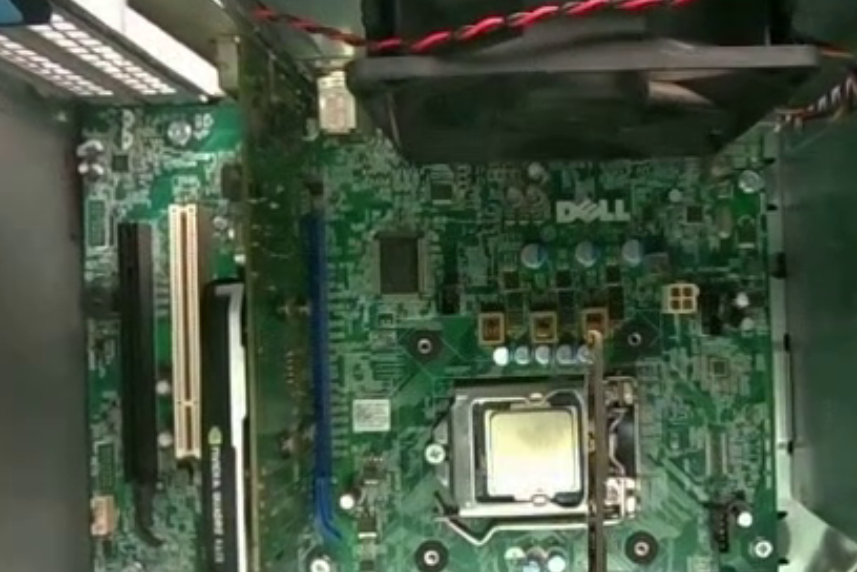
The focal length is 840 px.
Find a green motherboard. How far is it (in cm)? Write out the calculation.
Pixel: (416, 308)
Opposite edges: (89, 393), (771, 393)
Size in the image = 771 - 89 = 682 px
True size: about 24.3 cm
Distance from the camera = focal length * true size / size in the image = 840 * 24.3 / 682 = 29.9 cm
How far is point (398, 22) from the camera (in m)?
0.158
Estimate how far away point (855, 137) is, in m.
0.241
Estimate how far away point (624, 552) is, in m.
0.299
